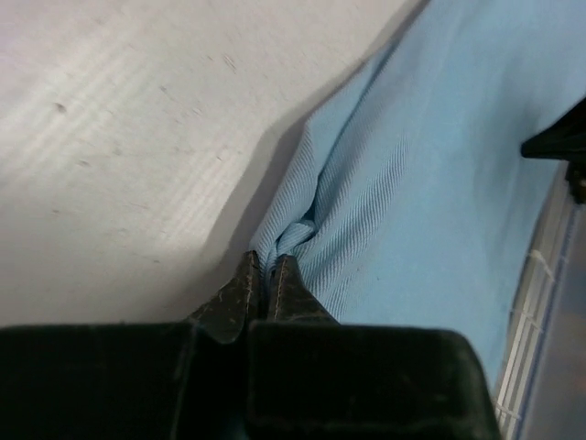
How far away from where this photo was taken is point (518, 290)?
1.238ft

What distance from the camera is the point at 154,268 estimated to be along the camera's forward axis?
136 millimetres

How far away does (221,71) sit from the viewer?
15.0 cm

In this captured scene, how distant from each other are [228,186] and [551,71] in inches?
16.57

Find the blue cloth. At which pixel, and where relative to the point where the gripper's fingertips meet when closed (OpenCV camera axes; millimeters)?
(412, 183), offset (87, -42, 81)

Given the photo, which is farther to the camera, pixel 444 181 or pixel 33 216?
pixel 444 181

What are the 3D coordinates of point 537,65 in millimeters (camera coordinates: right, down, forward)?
(258, -161, 364)

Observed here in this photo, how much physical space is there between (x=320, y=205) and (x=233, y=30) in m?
0.087

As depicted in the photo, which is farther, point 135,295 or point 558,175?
point 558,175

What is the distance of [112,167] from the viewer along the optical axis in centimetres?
12.6

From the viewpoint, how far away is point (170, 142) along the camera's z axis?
13.8 centimetres

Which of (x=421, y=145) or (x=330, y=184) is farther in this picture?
(x=421, y=145)

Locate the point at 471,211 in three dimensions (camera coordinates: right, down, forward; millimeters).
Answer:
(149, -10, 288)

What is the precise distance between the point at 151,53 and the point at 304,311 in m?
0.110

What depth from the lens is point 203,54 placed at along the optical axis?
145 millimetres

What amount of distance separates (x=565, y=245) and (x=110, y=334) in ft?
1.928

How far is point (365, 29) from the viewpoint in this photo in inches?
8.07

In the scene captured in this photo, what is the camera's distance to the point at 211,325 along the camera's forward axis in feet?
0.254
